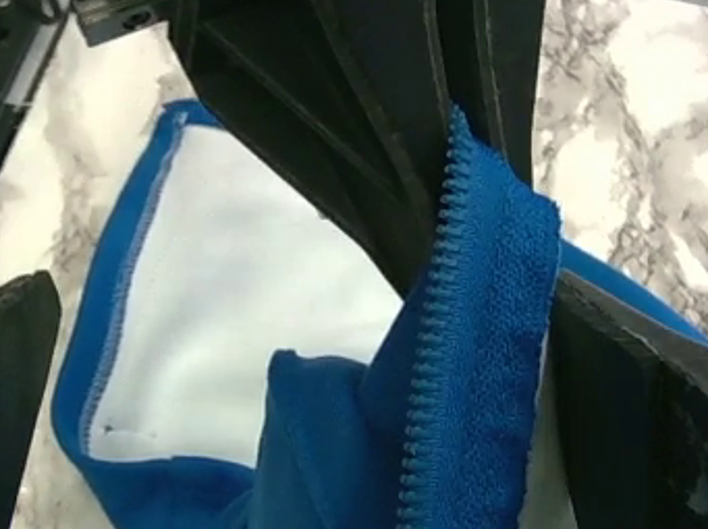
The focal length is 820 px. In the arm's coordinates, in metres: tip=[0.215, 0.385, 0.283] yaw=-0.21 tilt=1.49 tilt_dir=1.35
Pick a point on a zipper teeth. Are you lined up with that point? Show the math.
Zipper teeth: at (432, 351)
Where the gripper would land if lowered vertically: (273, 357)
Gap right in the image ≈ 0.019 m
Gap up in the image ≈ -0.021 m
Image right, in the arm's axes = (cos(yaw), sin(yaw)) = (cos(-0.21), sin(-0.21)) = (0.978, -0.208)
Image up, in the arm's axes = (-sin(yaw), cos(yaw)) = (0.208, 0.978)
Move = gap right × image right + gap up × image up = 0.019 × (0.978, -0.208) + (-0.021) × (0.208, 0.978) = (0.014, -0.024) m
Goal = tip + move = (0.215, 0.385) + (0.014, -0.024) = (0.229, 0.361) m
Distance to move = √(0.014² + (-0.024)²) = 0.028 m
Lined up (within 0.02 m)? 0.028 ≥ 0.02, so no
